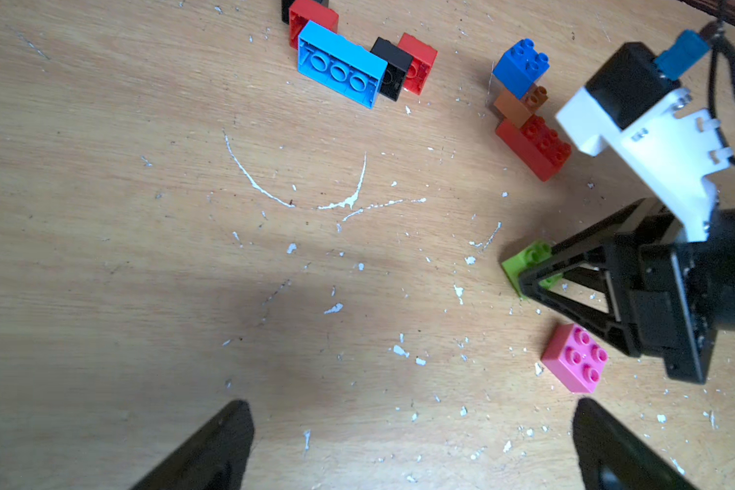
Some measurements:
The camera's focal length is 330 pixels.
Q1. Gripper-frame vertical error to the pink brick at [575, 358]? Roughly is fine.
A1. down by 9 cm

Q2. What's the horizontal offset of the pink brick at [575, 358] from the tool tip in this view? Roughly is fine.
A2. right by 12 cm

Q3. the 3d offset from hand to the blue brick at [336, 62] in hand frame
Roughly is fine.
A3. left by 5 cm / up by 8 cm / forward by 21 cm

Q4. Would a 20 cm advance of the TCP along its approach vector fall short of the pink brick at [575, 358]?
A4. no

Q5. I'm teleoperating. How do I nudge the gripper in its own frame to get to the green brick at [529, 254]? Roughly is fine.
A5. right by 9 cm / down by 4 cm / forward by 14 cm

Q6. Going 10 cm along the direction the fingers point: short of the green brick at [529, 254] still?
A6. yes

